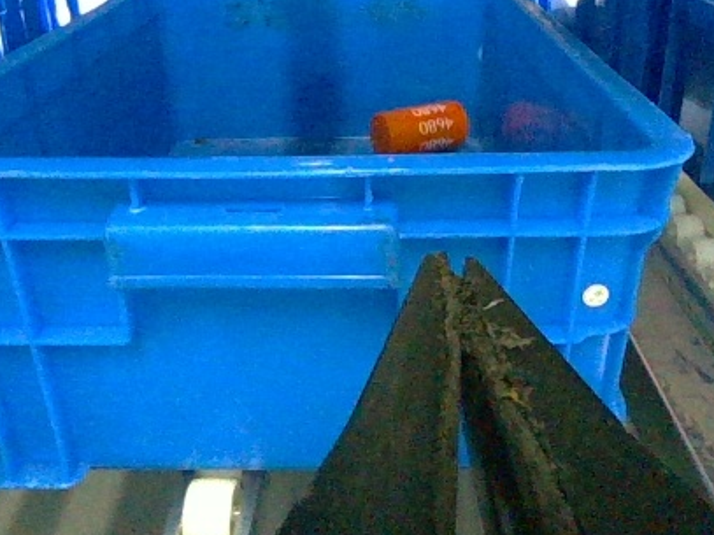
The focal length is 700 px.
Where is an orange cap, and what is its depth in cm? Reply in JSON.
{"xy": [437, 127], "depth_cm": 61.7}
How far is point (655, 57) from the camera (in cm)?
67.7
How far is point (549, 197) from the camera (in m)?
0.252
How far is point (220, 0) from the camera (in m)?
0.648
